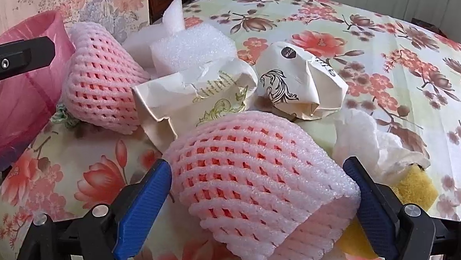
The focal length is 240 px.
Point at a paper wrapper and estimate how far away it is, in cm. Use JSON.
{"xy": [301, 85], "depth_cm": 18.7}
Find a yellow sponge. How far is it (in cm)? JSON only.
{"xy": [415, 188], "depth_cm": 9.0}
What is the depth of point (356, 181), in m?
0.10
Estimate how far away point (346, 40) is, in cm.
32.5
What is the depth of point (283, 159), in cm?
10.0
